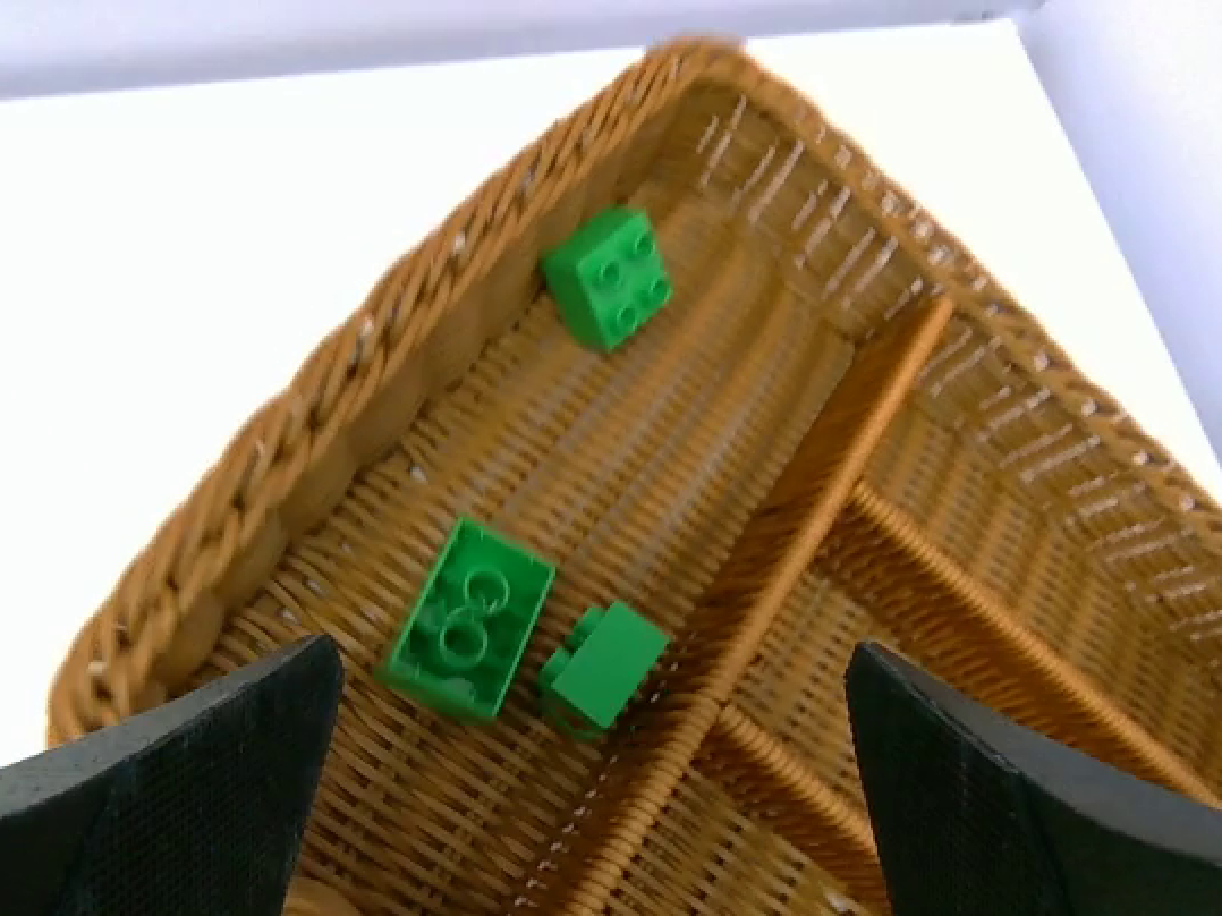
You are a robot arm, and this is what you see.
Tell me how wide the green lego located at (470, 624) is. [meters] Roughly is fine. Just the number.
0.03
how big is the green lego located at (470, 624) lengthwise
[meters] Roughly is fine. Just the number.
0.05
Which of these two is further from the camera: the green lego located at (470, 624), the brown woven tray located at (289, 443)?
green lego
